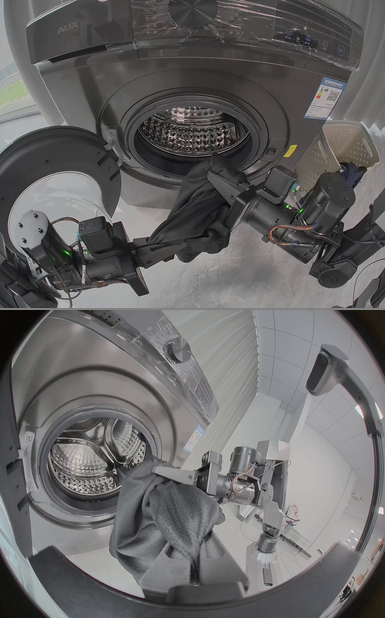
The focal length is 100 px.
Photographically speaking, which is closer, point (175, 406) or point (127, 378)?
point (127, 378)

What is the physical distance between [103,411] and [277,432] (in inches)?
116.71

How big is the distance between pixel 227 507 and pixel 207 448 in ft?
3.826

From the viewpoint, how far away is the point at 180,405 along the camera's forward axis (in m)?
0.257

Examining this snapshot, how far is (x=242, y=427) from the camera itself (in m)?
2.311

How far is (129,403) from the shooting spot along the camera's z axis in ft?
0.576

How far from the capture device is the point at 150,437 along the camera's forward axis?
0.840ft

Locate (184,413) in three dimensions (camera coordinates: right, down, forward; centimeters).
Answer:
(-2.2, -14.6, 28.6)

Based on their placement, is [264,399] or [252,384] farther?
[264,399]

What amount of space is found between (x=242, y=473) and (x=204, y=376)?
0.947 ft

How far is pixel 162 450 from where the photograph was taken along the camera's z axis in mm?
325

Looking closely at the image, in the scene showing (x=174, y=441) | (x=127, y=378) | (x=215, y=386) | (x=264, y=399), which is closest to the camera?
(x=127, y=378)

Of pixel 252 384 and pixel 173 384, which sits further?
pixel 252 384

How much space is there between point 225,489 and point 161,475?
0.106 metres

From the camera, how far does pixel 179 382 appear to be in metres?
0.206

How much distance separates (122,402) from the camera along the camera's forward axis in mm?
164

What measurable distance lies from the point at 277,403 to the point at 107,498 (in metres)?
3.433

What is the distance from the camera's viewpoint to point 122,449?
499 mm

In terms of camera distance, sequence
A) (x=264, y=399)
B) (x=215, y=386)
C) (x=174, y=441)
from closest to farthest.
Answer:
1. (x=174, y=441)
2. (x=215, y=386)
3. (x=264, y=399)

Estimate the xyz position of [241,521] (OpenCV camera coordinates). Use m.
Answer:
(0.854, 0.998, 1.543)

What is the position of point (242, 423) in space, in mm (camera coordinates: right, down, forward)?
(1251, -989, 2309)

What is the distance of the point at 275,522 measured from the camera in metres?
0.276

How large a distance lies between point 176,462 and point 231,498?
270mm
